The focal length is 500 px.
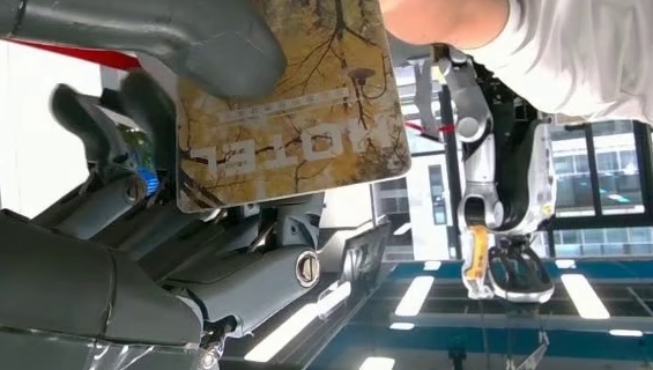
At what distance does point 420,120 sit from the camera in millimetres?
5078

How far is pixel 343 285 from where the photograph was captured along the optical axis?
4699mm

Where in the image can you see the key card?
(292, 104)

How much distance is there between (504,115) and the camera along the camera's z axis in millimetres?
1698

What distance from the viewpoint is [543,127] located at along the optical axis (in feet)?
5.567

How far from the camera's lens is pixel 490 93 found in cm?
170.4

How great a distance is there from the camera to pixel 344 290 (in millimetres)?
4692
